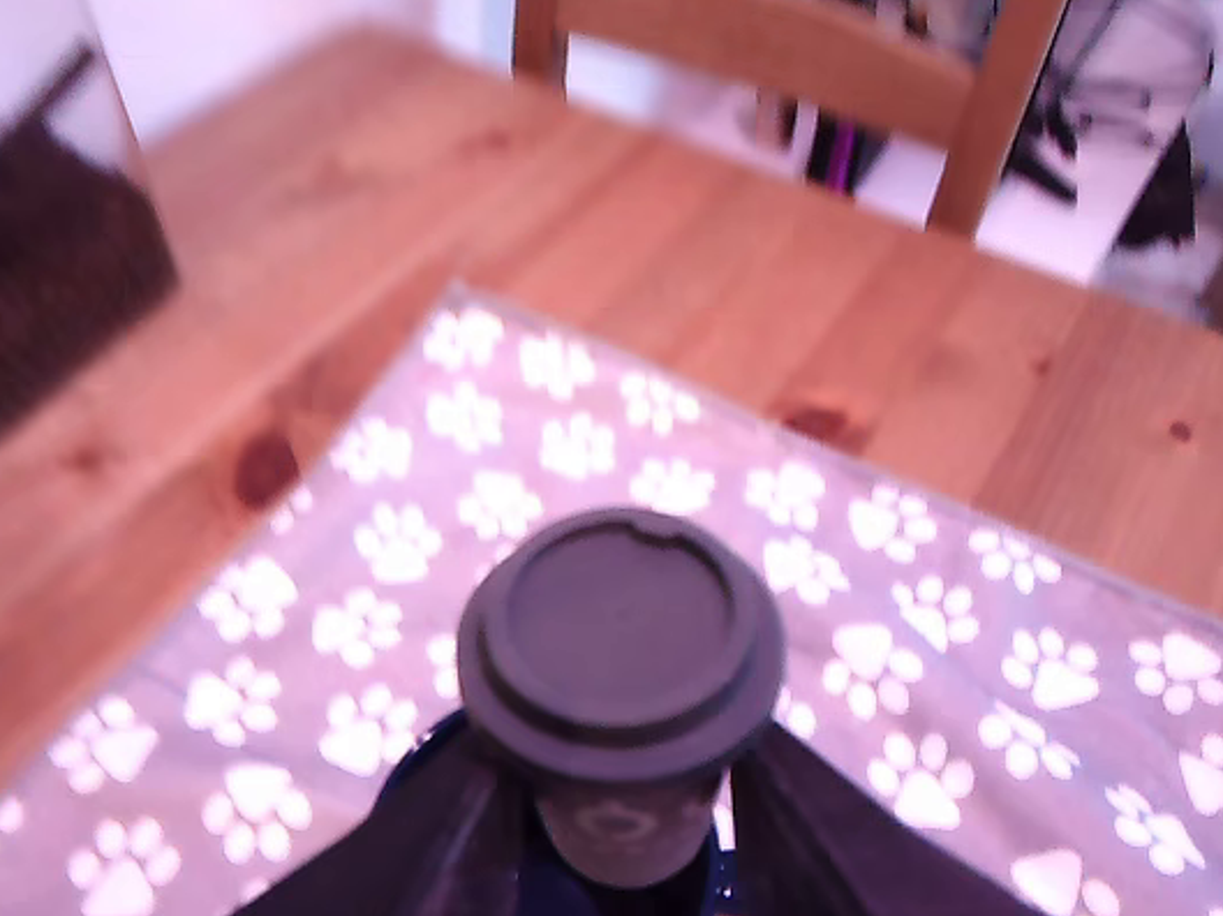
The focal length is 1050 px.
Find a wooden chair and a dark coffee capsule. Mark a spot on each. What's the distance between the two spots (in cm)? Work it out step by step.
Wooden chair: at (803, 33), depth ≈ 63.4 cm
Dark coffee capsule: at (618, 662), depth ≈ 10.1 cm
Gap across the image ≈ 32.3 cm
Depth gap = 63.4 - 10.1 = 53.3 cm
Distance = √(gap across the image² + depth gap²) = √(32.3² + 53.3²) = 62.3 cm
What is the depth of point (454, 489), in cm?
42.7
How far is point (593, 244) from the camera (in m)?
0.540
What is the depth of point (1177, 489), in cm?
43.3
